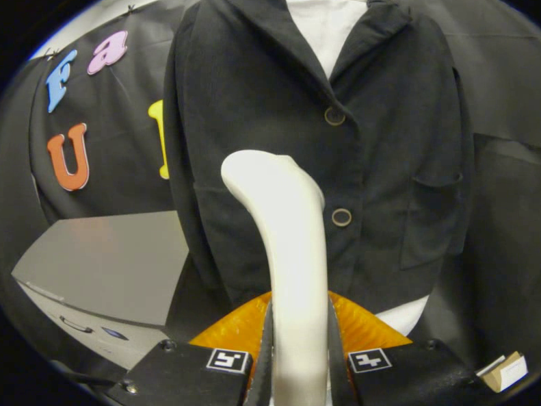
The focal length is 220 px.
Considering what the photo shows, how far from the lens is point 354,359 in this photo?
57 millimetres

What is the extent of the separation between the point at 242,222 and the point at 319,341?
0.172 meters

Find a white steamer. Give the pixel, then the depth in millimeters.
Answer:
(288, 258), 117 millimeters

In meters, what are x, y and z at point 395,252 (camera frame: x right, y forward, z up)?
(0.163, 0.250, -0.075)

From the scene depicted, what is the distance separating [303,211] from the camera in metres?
0.127

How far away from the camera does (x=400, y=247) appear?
24.8cm

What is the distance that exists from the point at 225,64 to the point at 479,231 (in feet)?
2.376

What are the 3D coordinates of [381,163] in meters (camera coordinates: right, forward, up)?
(0.124, 0.222, 0.052)

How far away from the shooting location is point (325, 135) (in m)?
0.213

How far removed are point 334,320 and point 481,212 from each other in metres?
0.616

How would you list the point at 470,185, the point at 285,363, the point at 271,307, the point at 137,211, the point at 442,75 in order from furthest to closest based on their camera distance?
the point at 137,211
the point at 470,185
the point at 442,75
the point at 271,307
the point at 285,363

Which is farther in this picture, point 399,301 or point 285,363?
point 399,301

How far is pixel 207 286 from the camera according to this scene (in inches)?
13.55

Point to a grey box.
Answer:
(107, 265)

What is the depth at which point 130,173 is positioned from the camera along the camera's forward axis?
0.673m

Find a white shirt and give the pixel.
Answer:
(326, 25)

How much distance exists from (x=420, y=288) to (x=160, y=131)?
81.7 centimetres

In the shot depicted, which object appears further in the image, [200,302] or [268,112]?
[200,302]

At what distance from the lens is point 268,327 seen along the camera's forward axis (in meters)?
0.096

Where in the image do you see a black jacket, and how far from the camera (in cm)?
(271, 128), 21.2 cm

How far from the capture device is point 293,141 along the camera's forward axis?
8.53 inches
